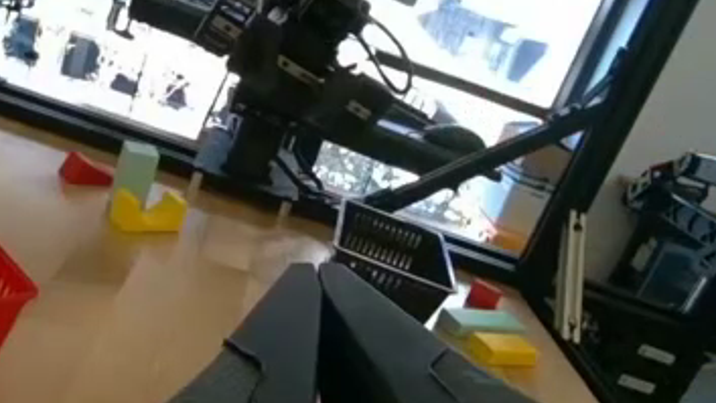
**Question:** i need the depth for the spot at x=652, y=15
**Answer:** 73.4cm

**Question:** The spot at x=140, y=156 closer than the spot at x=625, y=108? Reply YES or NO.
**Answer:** YES

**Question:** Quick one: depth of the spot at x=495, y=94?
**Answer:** 366.0cm

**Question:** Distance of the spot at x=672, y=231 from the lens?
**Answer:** 95.0cm

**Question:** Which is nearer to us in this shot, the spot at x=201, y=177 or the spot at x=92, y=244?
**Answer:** the spot at x=92, y=244

